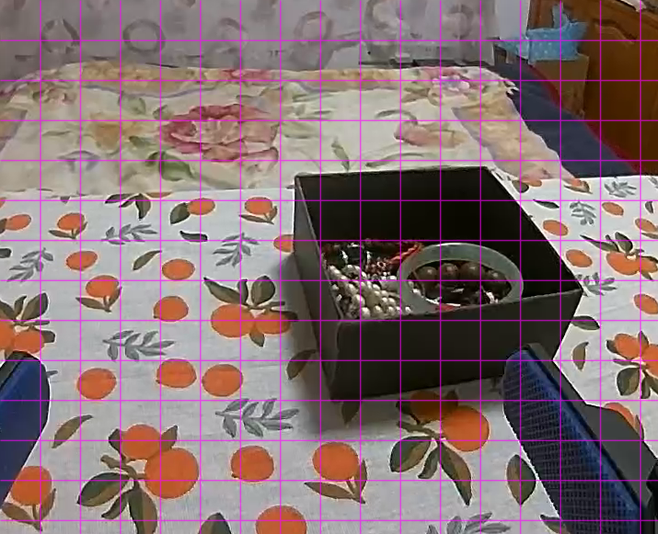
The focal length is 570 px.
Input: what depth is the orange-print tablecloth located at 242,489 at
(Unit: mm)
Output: 235
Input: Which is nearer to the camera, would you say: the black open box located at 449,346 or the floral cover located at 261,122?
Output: black open box
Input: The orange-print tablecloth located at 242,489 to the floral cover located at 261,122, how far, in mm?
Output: 1056
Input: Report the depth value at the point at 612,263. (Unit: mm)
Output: 381
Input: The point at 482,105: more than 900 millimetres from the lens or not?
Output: Yep.
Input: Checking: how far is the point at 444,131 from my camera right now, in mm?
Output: 1218
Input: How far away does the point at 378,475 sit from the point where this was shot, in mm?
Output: 246
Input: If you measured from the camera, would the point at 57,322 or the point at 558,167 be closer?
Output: point at 57,322
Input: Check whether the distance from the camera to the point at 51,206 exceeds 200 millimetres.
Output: Yep.
